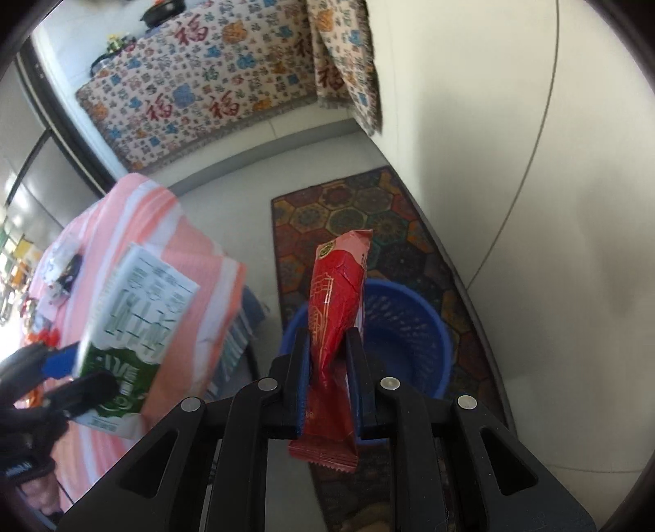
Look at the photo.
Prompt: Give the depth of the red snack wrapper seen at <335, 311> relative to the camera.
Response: around 0.129 m

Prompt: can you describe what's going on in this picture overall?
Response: A black gripper is holding a red wrapper above a blue plastic basket that sits on a dark patterned mat. On the left there's someone in a pink and white striped top, along with a second black gripper near a green and white packet. Flowered fabric hangs at the top, and smooth cream panels run down the right side.

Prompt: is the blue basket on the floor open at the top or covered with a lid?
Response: It's open at the top, with no lid on it.

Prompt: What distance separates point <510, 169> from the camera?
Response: around 0.258 m

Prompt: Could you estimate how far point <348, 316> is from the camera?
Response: around 0.130 m

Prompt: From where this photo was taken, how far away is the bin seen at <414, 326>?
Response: around 0.446 m

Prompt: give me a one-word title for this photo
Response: tidying

